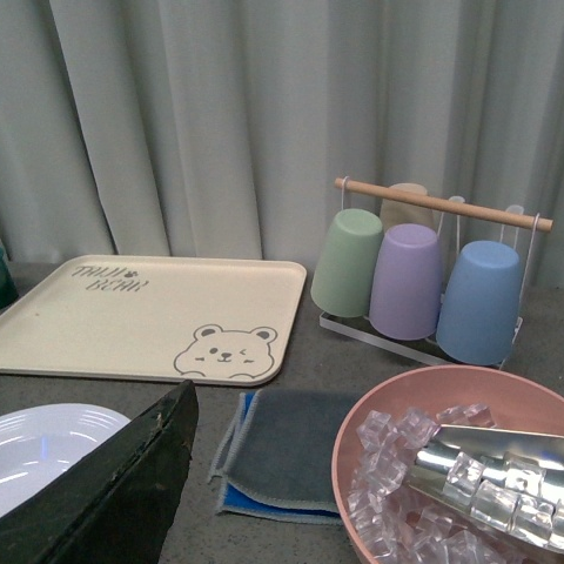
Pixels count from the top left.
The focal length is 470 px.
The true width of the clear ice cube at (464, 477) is 0.020 metres.
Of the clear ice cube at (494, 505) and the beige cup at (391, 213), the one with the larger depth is the beige cup.
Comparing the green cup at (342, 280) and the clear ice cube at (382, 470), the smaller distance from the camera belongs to the clear ice cube.
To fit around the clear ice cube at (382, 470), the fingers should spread 0.030 metres.
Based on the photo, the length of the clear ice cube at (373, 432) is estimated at 0.030 metres.
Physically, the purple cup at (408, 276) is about 0.122 metres in length.
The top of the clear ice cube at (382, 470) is 0.078 metres above the tabletop.
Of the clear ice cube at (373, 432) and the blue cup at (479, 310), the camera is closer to the clear ice cube.
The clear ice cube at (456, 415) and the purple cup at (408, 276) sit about 0.143 metres from each other.
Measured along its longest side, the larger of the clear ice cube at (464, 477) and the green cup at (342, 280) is the green cup.
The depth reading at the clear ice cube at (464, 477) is 0.314 metres.
